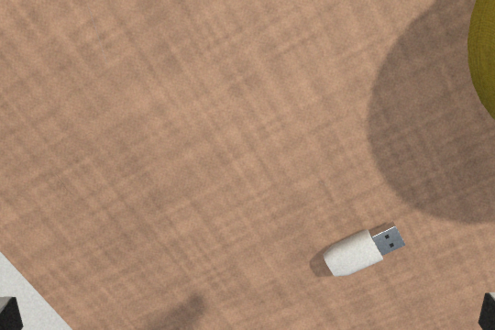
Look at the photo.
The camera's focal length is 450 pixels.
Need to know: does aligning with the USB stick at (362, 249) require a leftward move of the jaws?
no
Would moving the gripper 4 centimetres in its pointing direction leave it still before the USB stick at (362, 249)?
yes
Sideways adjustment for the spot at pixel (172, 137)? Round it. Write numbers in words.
left three centimetres
